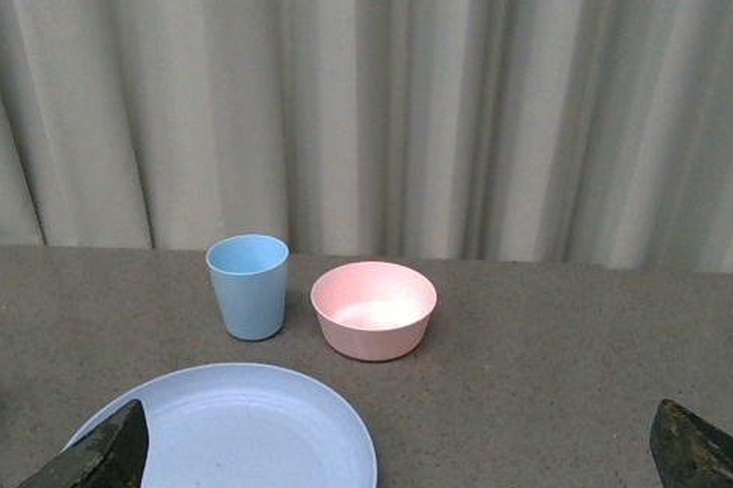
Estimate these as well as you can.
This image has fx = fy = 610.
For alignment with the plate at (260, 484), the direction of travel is left.
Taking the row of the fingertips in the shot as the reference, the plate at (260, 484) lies below it.
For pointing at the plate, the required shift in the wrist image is down.
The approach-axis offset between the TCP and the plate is 225 mm.
